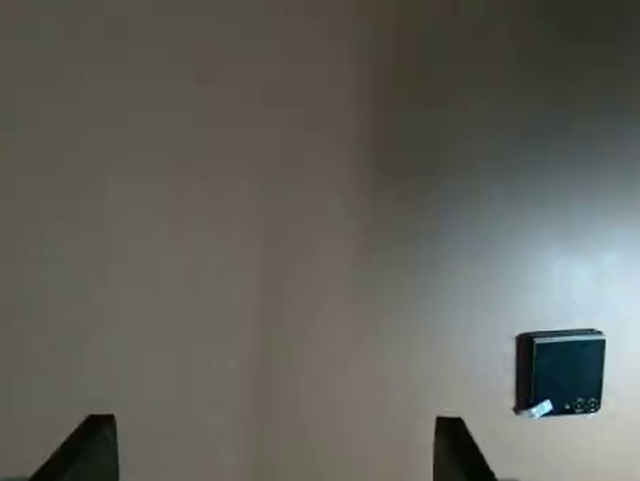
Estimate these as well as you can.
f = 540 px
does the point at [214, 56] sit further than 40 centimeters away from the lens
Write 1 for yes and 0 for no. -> 1
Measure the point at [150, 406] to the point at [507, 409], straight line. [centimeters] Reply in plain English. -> Somewhere around 36.4 centimeters.
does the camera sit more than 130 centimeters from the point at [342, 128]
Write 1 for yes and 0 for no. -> 0
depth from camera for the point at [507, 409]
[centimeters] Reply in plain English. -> Roughly 55.3 centimeters.
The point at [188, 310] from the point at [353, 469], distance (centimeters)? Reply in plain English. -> Somewhere around 23.8 centimeters.
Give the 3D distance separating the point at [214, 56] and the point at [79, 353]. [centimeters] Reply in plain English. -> It comes to 31.6 centimeters.
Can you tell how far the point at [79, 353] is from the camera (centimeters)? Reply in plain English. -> About 52.7 centimeters from the camera.
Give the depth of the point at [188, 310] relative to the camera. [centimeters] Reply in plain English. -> The point at [188, 310] sits about 52.4 centimeters away.
